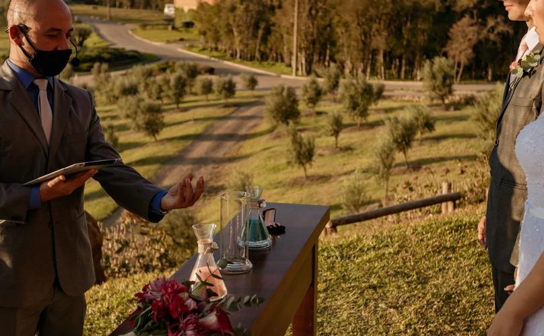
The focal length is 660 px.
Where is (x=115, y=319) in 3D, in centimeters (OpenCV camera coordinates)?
(-117, 113, 499)

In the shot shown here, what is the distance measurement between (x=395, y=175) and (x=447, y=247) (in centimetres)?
670

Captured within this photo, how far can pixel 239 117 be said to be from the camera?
709 inches

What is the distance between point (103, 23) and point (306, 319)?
21600 millimetres

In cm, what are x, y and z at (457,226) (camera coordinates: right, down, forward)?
(174, 55, 627)

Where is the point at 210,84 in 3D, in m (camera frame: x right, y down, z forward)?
(-1.87, -2.54, 20.08)

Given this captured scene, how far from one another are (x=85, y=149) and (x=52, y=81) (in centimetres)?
30

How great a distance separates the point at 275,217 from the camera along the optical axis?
3050mm

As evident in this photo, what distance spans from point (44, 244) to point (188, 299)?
976mm

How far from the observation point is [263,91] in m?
20.1

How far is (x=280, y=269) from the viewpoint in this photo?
2313 millimetres

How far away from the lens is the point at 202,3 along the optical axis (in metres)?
22.9

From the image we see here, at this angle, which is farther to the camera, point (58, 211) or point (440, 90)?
point (440, 90)

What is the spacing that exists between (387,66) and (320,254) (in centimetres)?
1501

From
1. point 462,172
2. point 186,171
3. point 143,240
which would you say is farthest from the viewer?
point 186,171

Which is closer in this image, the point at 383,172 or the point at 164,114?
the point at 383,172

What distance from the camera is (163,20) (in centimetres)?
2420

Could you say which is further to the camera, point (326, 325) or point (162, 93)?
point (162, 93)

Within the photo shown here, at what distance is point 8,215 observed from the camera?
2226mm

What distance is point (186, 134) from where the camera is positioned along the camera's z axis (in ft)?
55.1

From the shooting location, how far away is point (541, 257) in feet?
5.30

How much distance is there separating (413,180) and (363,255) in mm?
6456

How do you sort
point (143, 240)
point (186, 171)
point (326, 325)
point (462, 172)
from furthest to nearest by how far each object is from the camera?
point (186, 171)
point (462, 172)
point (143, 240)
point (326, 325)
